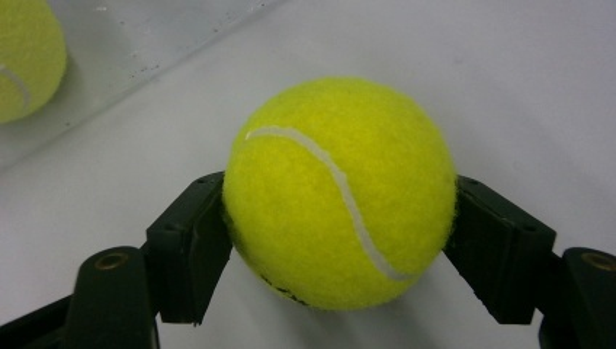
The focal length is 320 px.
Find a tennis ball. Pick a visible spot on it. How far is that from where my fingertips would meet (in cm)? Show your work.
Where the fingertips would meet: pixel (332, 192), depth: about 11.2 cm
Tennis ball: pixel (339, 189), depth: about 6.6 cm
Forward = object depth - fingertip depth = 6.6 - 11.2 = -4.6 cm
Right of the fingertips: about -0.2 cm
Down from the fingertips: about -0.3 cm
Distance = sqrt(forward^2 + right^2 + down^2) = sqrt((-4.6)^2 + (-0.2)^2 + (-0.3)^2) = 4.6 cm
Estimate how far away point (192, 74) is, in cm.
14.7
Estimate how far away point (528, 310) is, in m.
0.071
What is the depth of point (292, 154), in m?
0.068
